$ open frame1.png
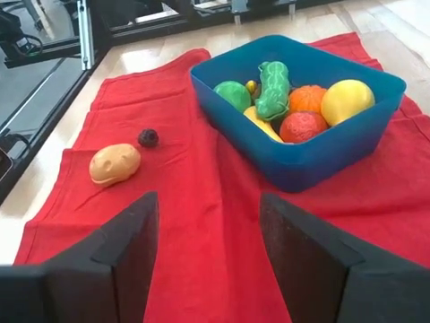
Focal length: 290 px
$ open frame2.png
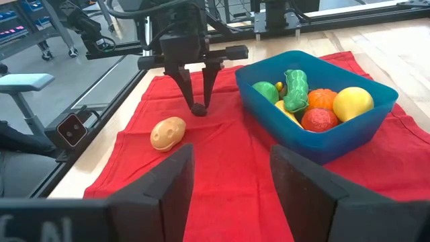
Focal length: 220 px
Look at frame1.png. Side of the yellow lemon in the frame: right.
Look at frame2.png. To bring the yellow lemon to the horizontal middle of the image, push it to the left.
